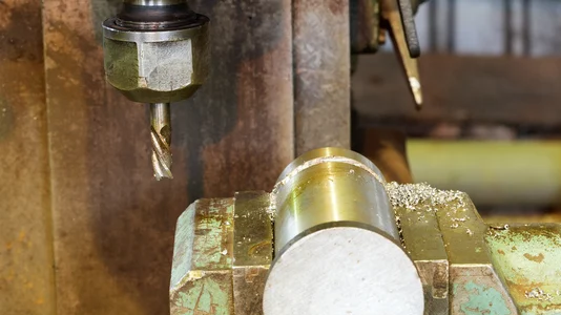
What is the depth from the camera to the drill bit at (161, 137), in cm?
104.1
